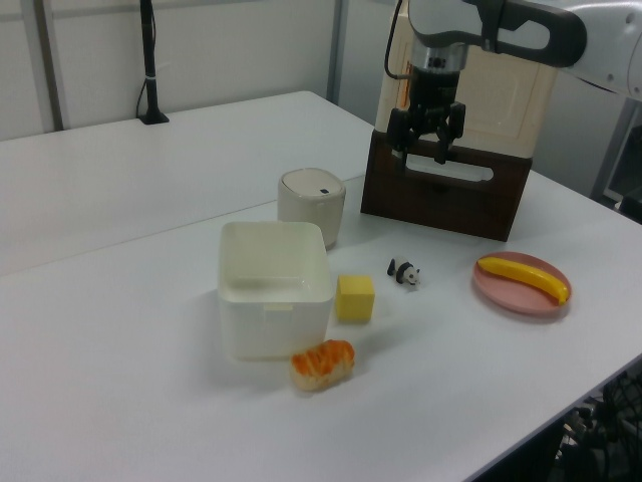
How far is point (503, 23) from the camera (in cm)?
71.7
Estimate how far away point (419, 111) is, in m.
0.98
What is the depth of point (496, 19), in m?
0.72
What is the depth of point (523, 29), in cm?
70.1
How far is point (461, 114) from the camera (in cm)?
103.1
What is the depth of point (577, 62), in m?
0.68
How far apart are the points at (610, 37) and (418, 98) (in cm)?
34.8
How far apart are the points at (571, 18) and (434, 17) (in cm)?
17.5
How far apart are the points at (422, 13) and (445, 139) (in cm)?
29.2
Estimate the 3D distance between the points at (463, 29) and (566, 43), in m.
0.13
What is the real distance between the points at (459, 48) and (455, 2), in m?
0.17
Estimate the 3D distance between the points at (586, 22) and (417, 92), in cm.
33.1
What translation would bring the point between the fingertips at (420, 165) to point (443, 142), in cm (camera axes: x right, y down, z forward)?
4.0, -4.0, 0.3
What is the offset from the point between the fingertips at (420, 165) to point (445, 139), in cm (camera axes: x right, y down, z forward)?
4.2, -4.4, -0.7
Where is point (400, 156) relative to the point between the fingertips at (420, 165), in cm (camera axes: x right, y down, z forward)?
-4.0, -0.9, -4.5
